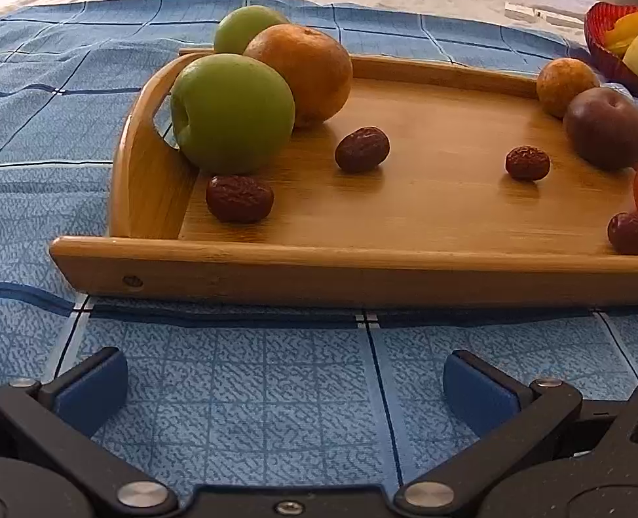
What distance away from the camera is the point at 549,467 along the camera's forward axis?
0.210 feet

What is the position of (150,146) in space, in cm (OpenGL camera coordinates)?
(-7.6, 5.1, -21.0)

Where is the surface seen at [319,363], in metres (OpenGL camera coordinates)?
(0.000, -0.035, -0.161)

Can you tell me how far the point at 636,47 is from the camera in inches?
18.50

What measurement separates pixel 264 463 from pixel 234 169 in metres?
0.137

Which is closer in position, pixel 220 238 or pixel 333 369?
pixel 333 369

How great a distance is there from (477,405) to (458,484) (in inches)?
2.27

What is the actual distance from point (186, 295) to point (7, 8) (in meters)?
0.815

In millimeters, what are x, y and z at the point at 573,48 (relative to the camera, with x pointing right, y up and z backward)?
(355, 283, -562)

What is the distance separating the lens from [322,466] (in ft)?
0.425

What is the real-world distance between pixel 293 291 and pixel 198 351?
0.129ft

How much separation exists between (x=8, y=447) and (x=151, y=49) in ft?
1.211

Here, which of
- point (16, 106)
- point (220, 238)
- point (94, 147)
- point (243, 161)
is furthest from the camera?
point (16, 106)

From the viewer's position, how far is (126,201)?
178 mm

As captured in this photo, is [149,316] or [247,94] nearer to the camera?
[149,316]

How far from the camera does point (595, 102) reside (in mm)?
274

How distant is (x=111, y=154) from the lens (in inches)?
10.02

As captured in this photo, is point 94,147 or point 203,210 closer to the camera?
point 203,210

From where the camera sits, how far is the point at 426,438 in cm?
13.8

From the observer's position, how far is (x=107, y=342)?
6.19 inches

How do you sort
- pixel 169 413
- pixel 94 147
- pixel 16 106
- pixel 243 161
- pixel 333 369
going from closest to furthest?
pixel 169 413 < pixel 333 369 < pixel 243 161 < pixel 94 147 < pixel 16 106

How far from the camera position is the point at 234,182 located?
0.655 feet
